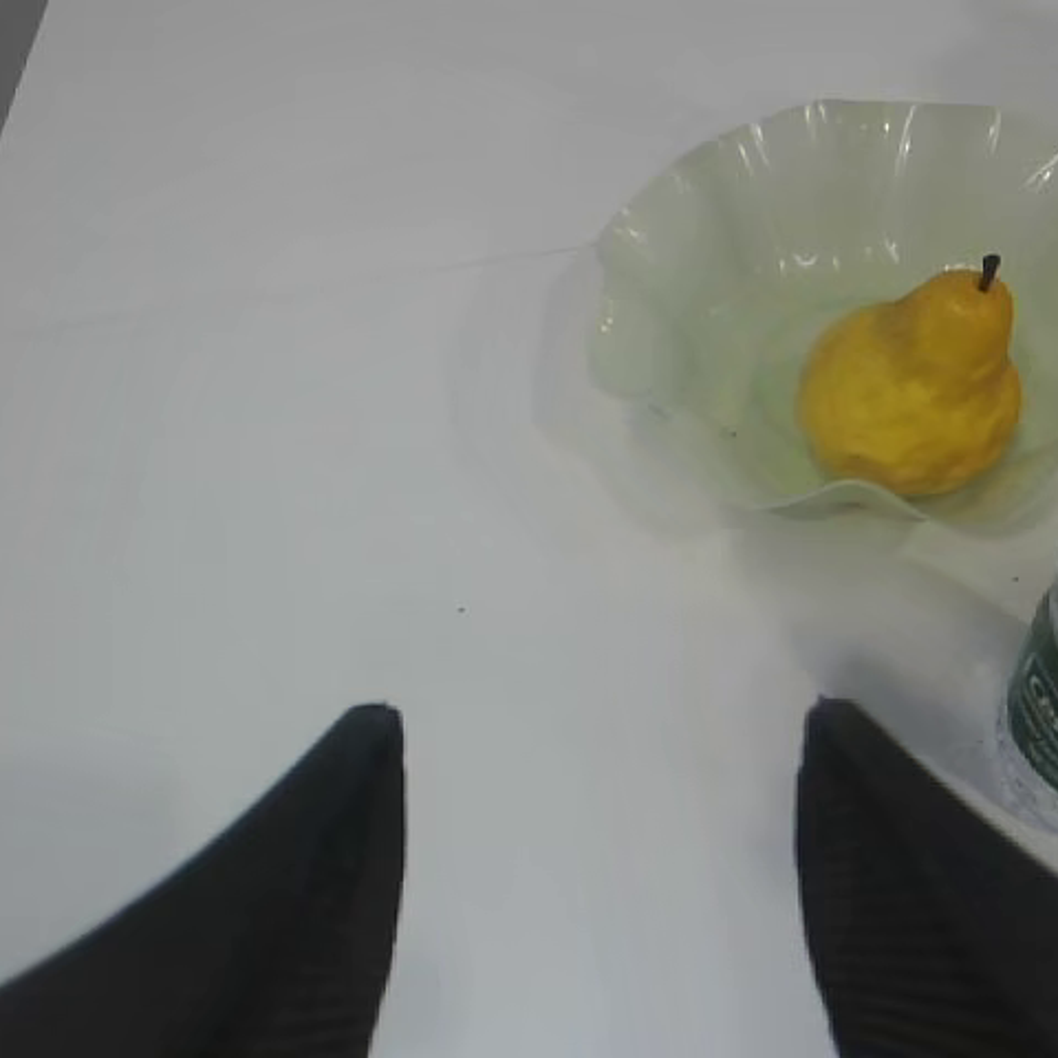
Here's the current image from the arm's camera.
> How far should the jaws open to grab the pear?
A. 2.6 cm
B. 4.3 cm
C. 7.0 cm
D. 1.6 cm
C.
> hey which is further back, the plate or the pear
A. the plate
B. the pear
A.
